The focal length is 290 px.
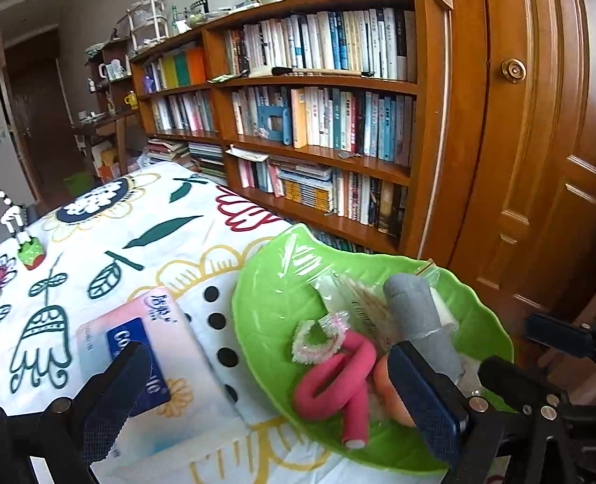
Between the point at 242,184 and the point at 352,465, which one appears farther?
the point at 242,184

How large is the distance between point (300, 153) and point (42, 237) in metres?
0.78

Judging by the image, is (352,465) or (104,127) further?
(104,127)

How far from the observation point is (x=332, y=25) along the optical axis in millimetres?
678

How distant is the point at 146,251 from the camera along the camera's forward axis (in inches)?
12.50

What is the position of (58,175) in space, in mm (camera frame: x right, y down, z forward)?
(-3243, -988, 2879)

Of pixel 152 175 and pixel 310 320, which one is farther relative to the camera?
pixel 152 175

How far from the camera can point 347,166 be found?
0.84 m

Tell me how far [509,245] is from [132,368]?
1062 millimetres

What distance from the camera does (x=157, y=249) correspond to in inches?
12.57

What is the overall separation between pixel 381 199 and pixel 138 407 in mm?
889

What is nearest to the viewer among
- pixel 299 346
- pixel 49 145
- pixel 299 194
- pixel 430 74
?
pixel 299 346

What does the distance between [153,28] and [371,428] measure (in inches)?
68.80

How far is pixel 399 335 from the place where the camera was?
0.16m

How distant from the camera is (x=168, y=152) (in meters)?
1.44

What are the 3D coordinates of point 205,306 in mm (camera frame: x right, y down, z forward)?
(-85, 60, 254)

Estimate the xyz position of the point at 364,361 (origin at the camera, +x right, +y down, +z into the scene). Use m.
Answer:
(0.044, 0.076, 0.170)

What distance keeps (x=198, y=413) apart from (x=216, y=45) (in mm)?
1196

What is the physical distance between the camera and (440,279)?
22.5cm

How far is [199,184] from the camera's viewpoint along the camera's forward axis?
0.46 m

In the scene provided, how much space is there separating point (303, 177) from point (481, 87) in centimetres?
71.9

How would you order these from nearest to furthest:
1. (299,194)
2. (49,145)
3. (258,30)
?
(258,30) < (299,194) < (49,145)

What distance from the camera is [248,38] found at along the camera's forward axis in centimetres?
86.9
